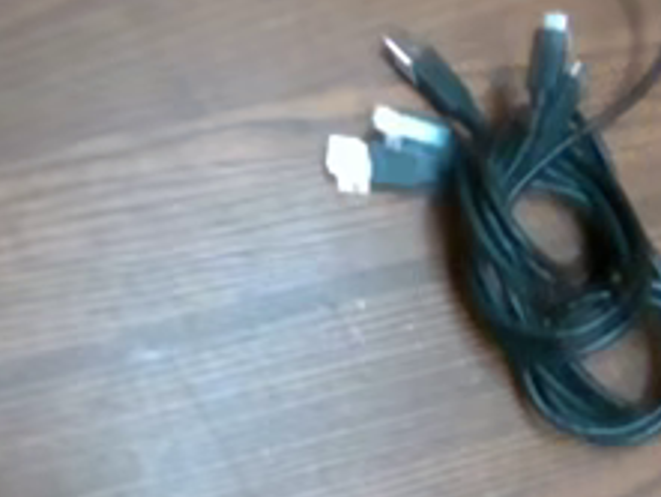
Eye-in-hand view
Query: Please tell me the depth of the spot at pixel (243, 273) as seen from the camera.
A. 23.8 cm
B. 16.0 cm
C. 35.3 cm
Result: C. 35.3 cm
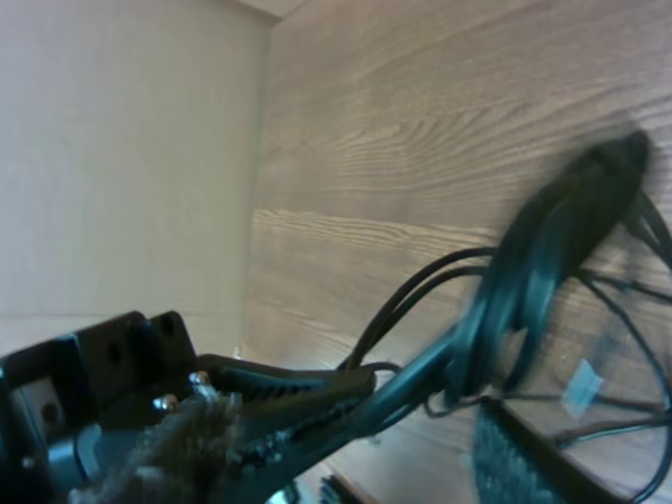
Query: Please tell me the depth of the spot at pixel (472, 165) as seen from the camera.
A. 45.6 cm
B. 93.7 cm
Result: A. 45.6 cm
